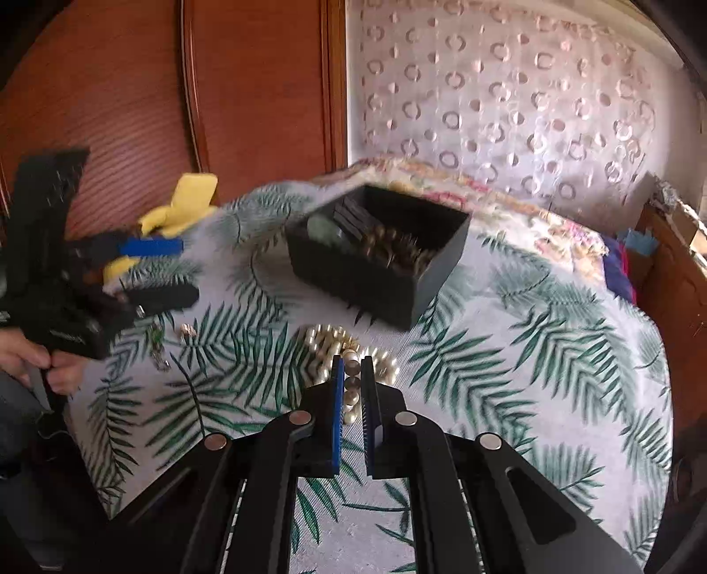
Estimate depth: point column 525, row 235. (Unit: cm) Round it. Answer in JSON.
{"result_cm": 88}
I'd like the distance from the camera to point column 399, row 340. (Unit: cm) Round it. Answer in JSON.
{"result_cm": 21}
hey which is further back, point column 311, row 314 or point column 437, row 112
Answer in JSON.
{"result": "point column 437, row 112"}
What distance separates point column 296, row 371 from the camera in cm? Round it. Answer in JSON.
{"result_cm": 19}
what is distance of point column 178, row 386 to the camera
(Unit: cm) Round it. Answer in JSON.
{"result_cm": 18}
